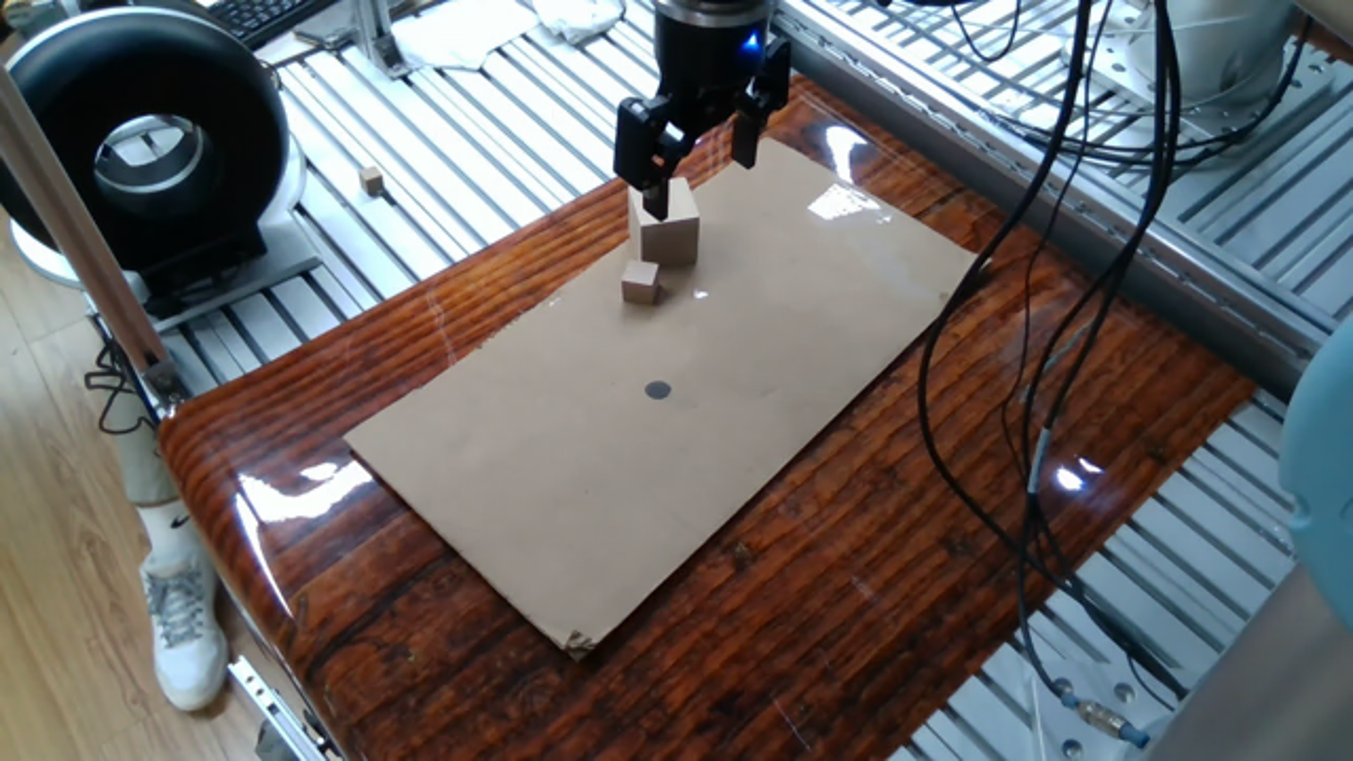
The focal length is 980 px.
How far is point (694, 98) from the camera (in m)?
0.658
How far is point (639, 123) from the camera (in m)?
0.639
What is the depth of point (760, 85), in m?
0.732
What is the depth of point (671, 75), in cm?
63.9
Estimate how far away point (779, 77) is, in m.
0.707
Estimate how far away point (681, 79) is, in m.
0.635
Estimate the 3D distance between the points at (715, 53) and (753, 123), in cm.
12.1
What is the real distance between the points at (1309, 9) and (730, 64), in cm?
33.2
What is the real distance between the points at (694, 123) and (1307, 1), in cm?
37.5
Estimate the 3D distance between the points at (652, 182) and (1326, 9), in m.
0.419
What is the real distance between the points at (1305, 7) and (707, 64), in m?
0.338
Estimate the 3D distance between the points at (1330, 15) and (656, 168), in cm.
41.0
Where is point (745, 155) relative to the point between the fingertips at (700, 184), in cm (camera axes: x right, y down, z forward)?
3.5, -2.5, 0.9
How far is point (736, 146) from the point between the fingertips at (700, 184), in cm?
4.4
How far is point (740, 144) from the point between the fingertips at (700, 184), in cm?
4.5
